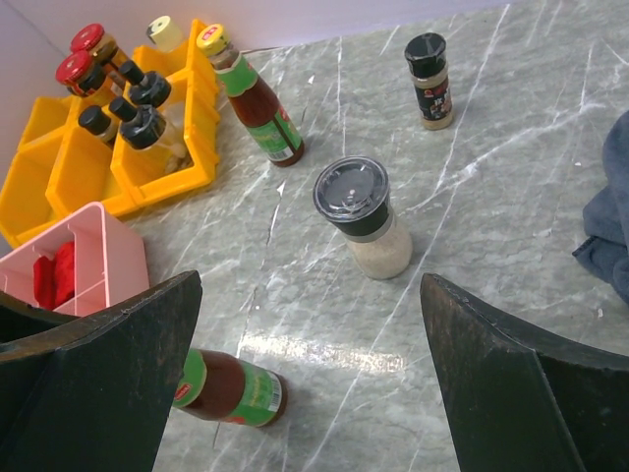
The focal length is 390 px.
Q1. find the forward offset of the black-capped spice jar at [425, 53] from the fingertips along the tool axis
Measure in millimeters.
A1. 302 millimeters

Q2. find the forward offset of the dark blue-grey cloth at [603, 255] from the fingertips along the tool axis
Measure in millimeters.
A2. 119 millimeters

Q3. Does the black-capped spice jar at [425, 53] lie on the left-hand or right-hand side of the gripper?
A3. Right

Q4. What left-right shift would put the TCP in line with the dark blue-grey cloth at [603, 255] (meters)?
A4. Right: 0.249 meters

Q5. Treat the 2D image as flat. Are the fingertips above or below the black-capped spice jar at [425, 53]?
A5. Below

